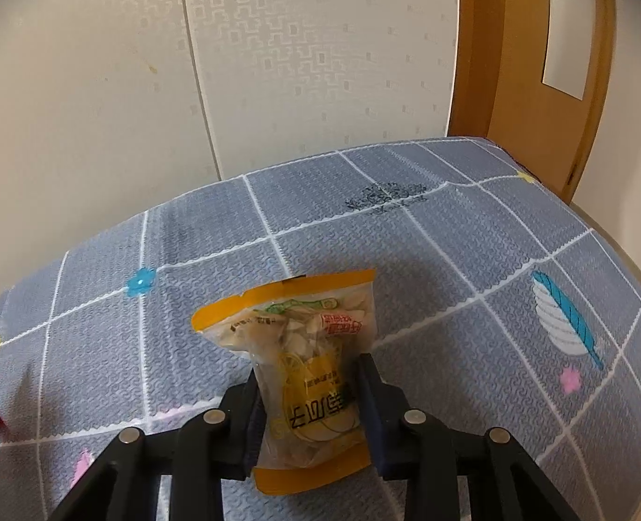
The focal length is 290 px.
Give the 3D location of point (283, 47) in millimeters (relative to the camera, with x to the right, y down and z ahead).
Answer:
(-36, -226, 240)

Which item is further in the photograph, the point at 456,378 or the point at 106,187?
the point at 106,187

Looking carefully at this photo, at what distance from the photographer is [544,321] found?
14.7cm

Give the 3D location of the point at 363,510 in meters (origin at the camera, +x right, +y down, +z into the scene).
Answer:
(0.019, 0.105, 0.087)

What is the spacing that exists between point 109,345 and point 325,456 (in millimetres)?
153

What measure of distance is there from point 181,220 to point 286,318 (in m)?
0.178

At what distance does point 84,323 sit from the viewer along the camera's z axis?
0.155 m

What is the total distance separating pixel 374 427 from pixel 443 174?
0.257 m

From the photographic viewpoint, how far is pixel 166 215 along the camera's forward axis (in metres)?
0.234

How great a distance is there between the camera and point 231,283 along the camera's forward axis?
17.8cm

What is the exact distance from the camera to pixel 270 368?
0.295ft

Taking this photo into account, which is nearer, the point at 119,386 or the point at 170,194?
the point at 119,386

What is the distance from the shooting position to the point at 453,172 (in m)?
0.268

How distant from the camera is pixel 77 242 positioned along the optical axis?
0.840 feet

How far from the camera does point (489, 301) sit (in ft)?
0.529

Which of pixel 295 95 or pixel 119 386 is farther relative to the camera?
pixel 295 95

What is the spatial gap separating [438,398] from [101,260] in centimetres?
27.5
